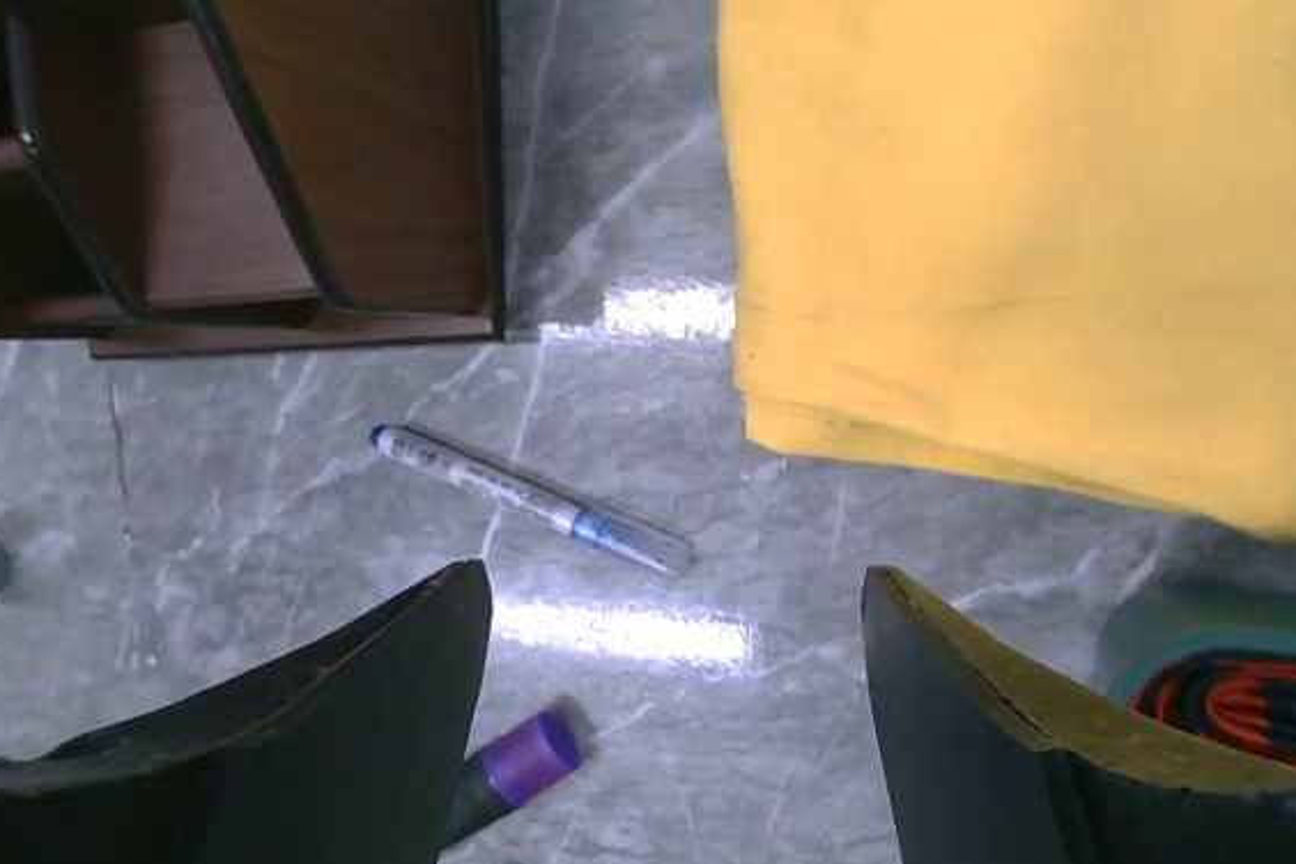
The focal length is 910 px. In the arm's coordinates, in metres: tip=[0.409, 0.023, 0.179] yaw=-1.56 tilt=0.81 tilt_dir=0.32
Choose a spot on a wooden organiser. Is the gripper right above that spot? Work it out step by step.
Wooden organiser: pixel (196, 189)
Going straight down, the gripper lands at: (845, 473)
Error right in the image ≈ -0.177 m
Error up in the image ≈ 0.088 m
Image right, in the arm's axes = (cos(yaw), sin(yaw)) = (cos(-1.56), sin(-1.56)) = (0.011, -1.000)
Image up, in the arm's axes = (-sin(yaw), cos(yaw)) = (1.000, 0.011)
Move = error right × image right + error up × image up = -0.177 × (0.011, -1.000) + 0.088 × (1.000, 0.011) = (0.086, 0.178) m
Target = tip + move = (0.409, 0.023) + (0.086, 0.178) = (0.495, 0.201) m
Length of the move = √(0.086² + 0.178²) = 0.198 m
Lined up (within 0.02 m)? 0.198 ≥ 0.02, so no
